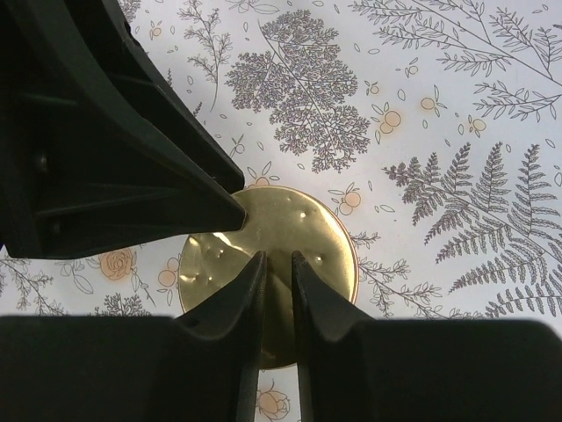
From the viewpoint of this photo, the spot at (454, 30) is 0.229 metres away.
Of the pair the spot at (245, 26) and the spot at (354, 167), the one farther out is the spot at (245, 26).
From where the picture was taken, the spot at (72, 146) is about 0.109 metres away.
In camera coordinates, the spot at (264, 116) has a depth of 0.245 metres.
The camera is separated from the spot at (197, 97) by 0.260 metres.
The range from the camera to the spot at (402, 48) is 0.234 metres.
